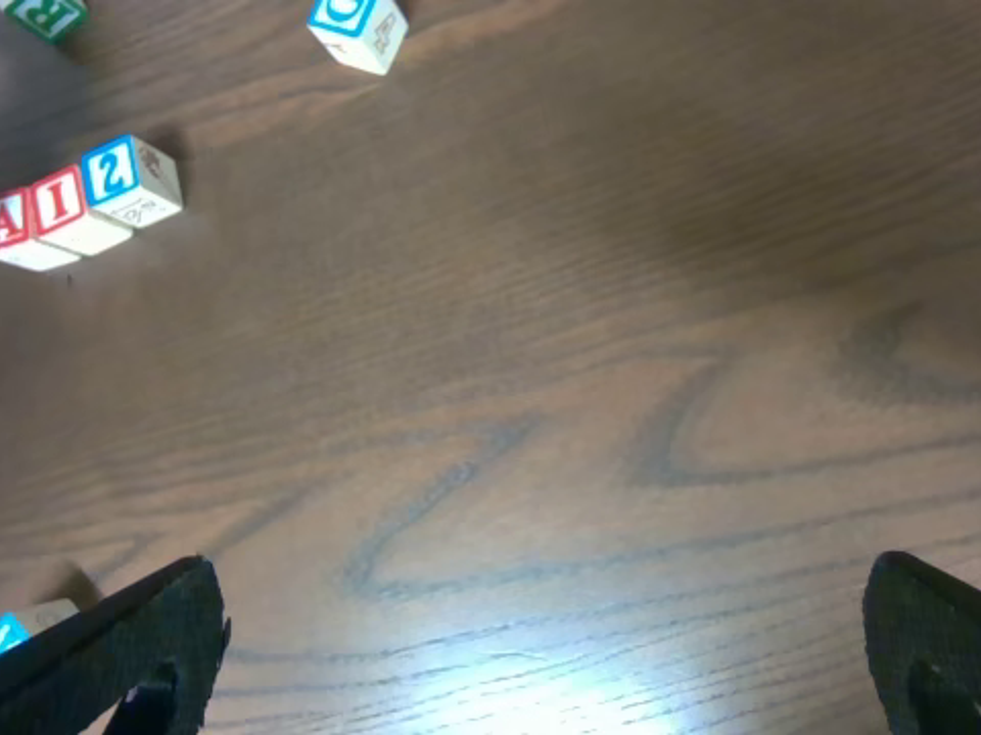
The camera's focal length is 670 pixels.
The side of the gripper that the block at (364,50) is on is the left.
Viewed through the wrist-mounted camera, the block at (364,50) is displaced vertically from the gripper's boresight by 7.7 cm up.
The cube at (74,227) lies ahead of the gripper tips, along the gripper axis, by 24.3 cm.
Depth-wise, along the approach, the block at (364,50) lies in front of the fingers by 26.6 cm.
Relative to the end effector, the cube at (74,227) falls on the left.
